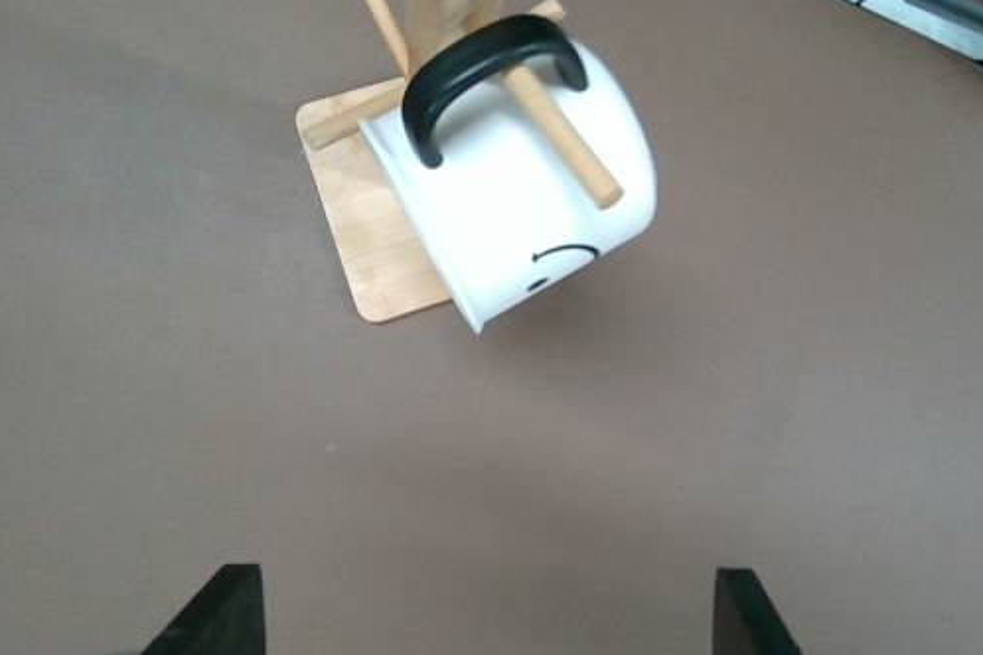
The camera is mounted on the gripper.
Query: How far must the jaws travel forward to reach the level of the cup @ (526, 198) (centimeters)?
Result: 11 cm.
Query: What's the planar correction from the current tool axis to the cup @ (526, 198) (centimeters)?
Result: Right 1 cm, up 10 cm.
